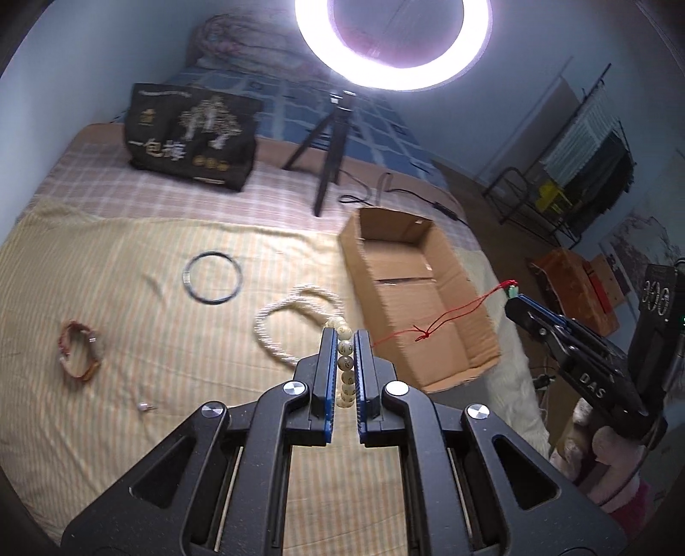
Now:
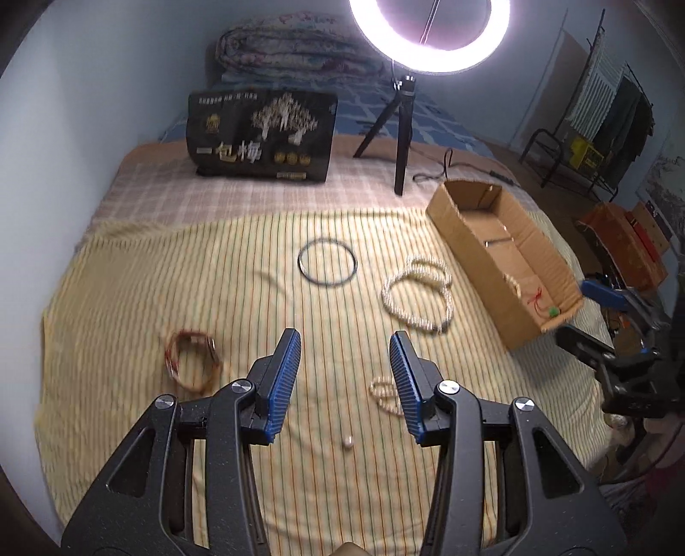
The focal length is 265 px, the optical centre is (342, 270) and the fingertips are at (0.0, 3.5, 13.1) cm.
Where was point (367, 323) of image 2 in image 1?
[234, 347]
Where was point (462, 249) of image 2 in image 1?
[360, 285]
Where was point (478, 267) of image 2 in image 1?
[371, 307]
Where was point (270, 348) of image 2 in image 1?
[141, 352]
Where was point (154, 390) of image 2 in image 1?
[50, 371]
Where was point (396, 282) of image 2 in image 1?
[277, 309]
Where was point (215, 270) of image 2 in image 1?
[113, 267]
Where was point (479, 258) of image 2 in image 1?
[372, 297]
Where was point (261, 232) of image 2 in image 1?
[162, 235]
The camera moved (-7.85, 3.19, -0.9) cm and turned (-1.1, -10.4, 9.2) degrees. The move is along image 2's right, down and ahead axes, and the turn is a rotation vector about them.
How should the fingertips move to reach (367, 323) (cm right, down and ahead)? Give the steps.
In image 1: (234, 347)
Lens distortion: too large to triangulate
Estimated depth: about 27.7 cm
Right of the camera: about 2.6 cm
Down from the camera: about 5.7 cm
Offset = (right, down, depth) - fingertips = (2.6, 5.7, 27.7) - (0.0, 3.5, 13.1) = (2.6, 2.2, 14.6) cm
Between the fingers? no
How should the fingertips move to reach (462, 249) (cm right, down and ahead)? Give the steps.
In image 1: (360, 285)
Lens distortion: too large to triangulate
Estimated depth: about 33.3 cm
Right of the camera: about 16.3 cm
Down from the camera: about -2.8 cm
Offset = (right, down, depth) - fingertips = (16.3, -2.8, 33.3) - (0.0, 3.5, 13.1) = (16.3, -6.3, 20.2) cm
Between the fingers? no
